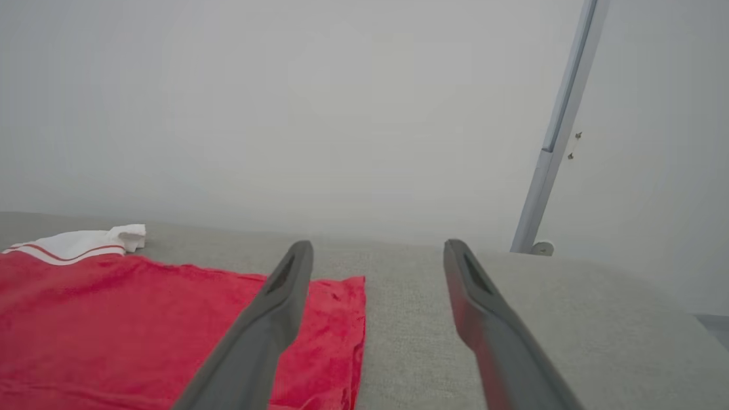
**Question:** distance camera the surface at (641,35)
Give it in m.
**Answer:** 0.457 metres

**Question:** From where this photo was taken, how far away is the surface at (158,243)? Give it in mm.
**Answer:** 393 millimetres

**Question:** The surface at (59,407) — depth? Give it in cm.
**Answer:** 20.8 centimetres

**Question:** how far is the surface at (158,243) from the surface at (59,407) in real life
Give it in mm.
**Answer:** 210 millimetres

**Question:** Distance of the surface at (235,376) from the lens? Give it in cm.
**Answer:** 6.3 centimetres

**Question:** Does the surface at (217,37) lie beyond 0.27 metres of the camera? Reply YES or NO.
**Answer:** YES

